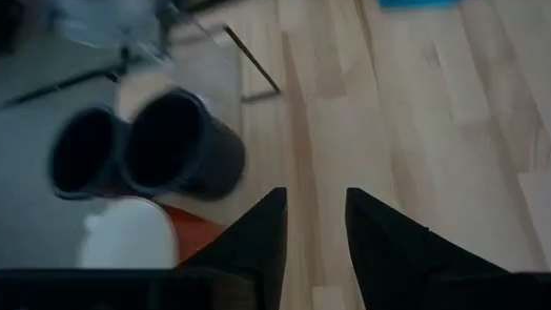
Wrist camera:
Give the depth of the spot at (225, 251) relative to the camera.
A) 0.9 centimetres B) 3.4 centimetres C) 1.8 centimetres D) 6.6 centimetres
D) 6.6 centimetres
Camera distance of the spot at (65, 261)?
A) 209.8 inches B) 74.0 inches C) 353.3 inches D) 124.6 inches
B) 74.0 inches
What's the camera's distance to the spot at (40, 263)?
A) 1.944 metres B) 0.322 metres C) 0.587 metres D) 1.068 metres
A) 1.944 metres
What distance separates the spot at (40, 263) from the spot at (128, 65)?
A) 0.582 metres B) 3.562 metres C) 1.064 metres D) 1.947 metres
D) 1.947 metres
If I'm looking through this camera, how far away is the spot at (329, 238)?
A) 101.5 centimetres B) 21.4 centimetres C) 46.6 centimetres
C) 46.6 centimetres
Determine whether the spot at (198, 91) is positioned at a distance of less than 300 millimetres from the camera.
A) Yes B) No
B) No
